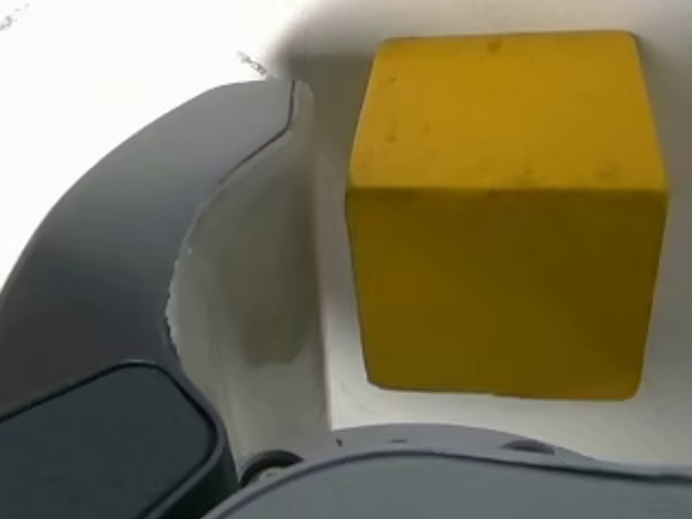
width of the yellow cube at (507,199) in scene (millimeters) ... 39
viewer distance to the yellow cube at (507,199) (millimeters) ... 106
